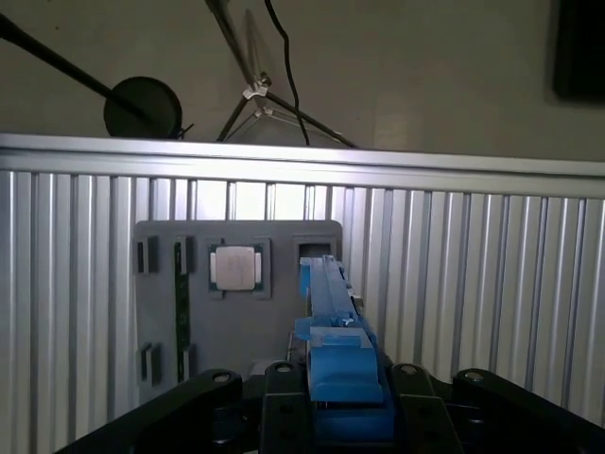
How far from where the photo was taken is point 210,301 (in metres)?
0.372

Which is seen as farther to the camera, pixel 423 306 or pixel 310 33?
pixel 310 33

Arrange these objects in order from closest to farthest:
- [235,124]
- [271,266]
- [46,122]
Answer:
[271,266], [235,124], [46,122]

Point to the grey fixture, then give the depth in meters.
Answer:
(237, 321), 0.374 meters

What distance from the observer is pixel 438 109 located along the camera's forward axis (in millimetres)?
1173

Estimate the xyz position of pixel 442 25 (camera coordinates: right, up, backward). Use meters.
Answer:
(0.444, 0.653, -1.169)

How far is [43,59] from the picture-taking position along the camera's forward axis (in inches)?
28.78

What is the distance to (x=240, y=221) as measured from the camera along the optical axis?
0.371m

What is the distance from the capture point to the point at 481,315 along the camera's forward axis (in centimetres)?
38.2

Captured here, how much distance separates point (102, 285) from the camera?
0.377m

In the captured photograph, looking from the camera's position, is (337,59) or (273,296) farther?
(337,59)

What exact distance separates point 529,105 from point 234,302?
1.219m

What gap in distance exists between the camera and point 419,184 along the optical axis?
0.379 meters

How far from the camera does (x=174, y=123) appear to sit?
1156 millimetres

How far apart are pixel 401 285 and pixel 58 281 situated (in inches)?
13.72

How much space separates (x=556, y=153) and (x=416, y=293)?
43.50 inches

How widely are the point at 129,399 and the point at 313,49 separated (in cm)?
110.1

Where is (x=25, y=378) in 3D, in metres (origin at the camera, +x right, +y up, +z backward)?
(-0.283, -0.150, -0.379)
